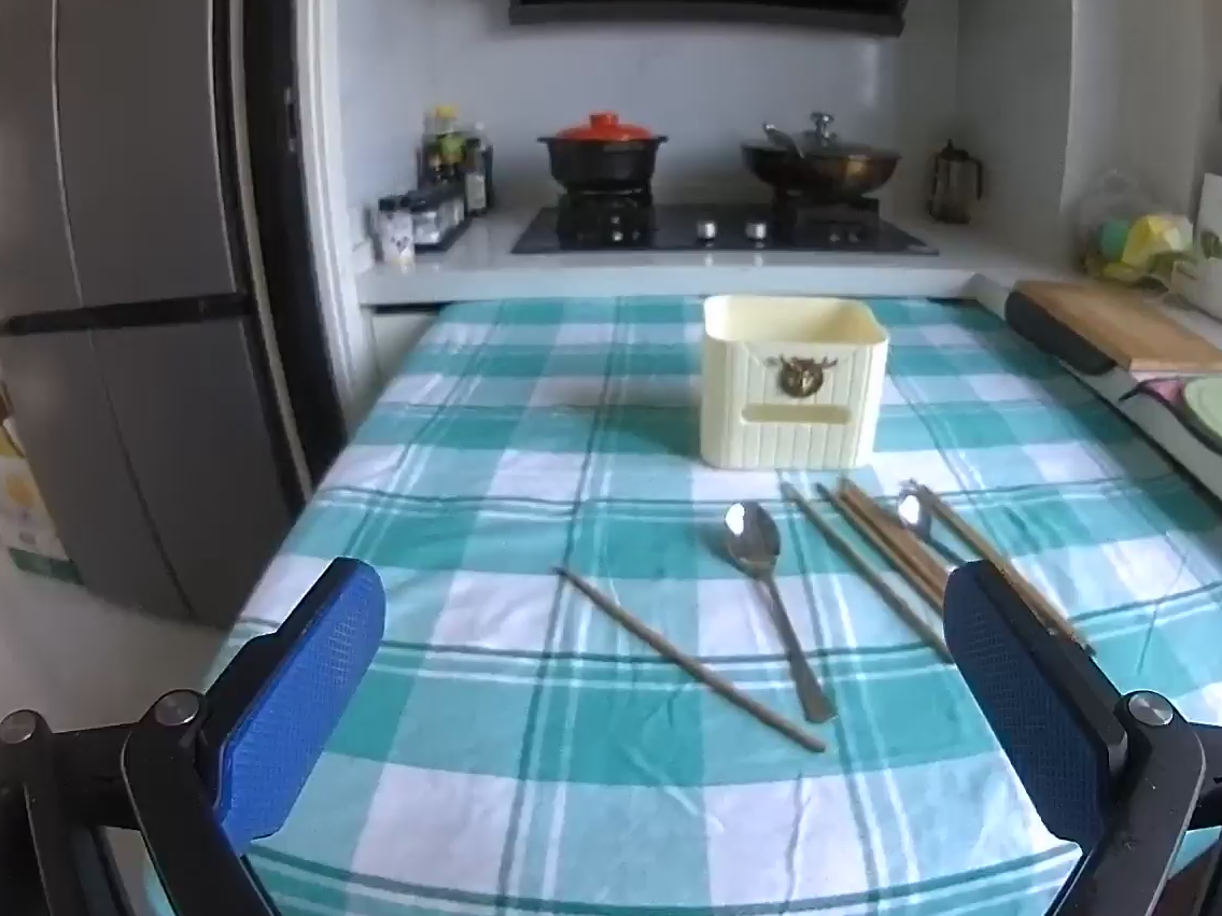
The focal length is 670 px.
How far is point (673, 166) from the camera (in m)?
1.524
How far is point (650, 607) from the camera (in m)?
0.442
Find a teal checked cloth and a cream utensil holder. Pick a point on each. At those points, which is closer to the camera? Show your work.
Teal checked cloth: pixel (525, 797), depth ≈ 29.8 cm
Cream utensil holder: pixel (795, 375), depth ≈ 56.2 cm
Compare the depths: 29.8 < 56.2
Closer: teal checked cloth
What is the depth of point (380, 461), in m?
0.604
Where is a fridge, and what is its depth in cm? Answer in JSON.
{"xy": [118, 267], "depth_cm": 89.8}
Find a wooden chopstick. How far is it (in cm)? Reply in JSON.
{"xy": [657, 642], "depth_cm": 41.0}
